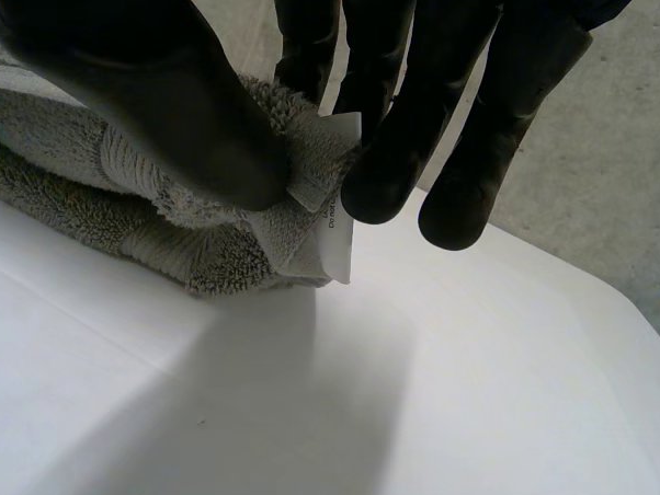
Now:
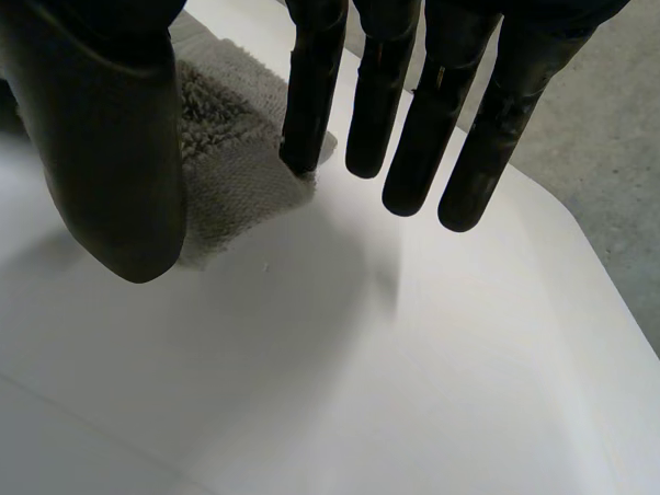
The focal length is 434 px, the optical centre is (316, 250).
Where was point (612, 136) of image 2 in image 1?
[652, 225]
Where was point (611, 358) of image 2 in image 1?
out of view
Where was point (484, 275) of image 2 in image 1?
[541, 359]
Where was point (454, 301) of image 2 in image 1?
[517, 381]
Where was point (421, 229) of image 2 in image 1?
[482, 324]
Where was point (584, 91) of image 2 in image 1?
[616, 190]
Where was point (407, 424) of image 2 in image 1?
[489, 468]
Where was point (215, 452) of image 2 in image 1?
[366, 473]
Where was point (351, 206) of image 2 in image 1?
[424, 311]
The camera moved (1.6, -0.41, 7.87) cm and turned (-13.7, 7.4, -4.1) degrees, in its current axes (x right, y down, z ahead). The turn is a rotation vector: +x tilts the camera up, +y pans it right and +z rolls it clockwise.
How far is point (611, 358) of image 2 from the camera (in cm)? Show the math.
In image 1: out of view, so can't triangulate
Depth ≈ 27.6 cm
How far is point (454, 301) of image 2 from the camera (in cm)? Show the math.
In image 1: (517, 381)
Lens distortion: small
With the camera's turn undone = (517, 381) rotated by (13.7, -7.4, 4.1) degrees = (440, 281)
Disparity in y = 281 - 301 = -20 px
Pixels from centre = 281 - 250 = 31 px
Depth = (focal length · move down - pixels from centre · move ahead) / disparity = (434 · (-0.41) - 31 · 7.87) / (-20) = (-177.94 - 243.97) / (-20) = -421.91 / (-20) = 21.1 cm
